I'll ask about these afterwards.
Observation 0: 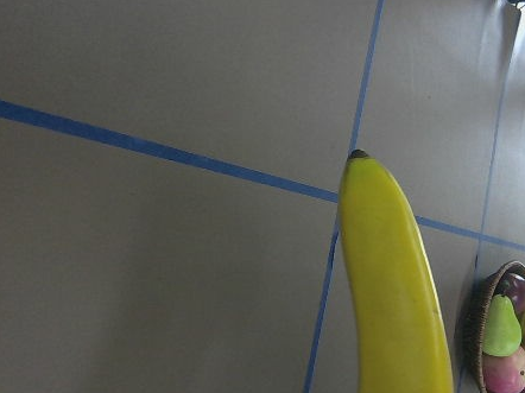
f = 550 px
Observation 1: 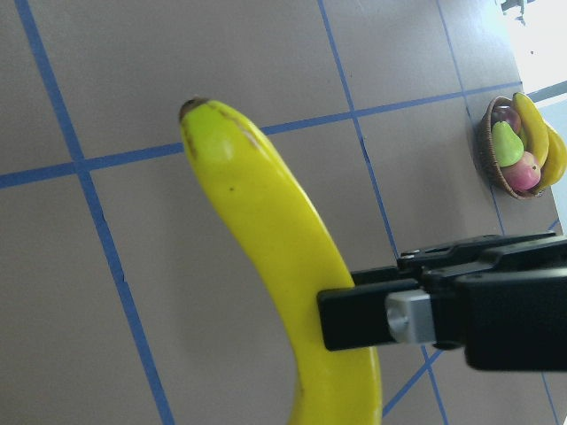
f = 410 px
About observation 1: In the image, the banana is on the right.
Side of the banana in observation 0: right.
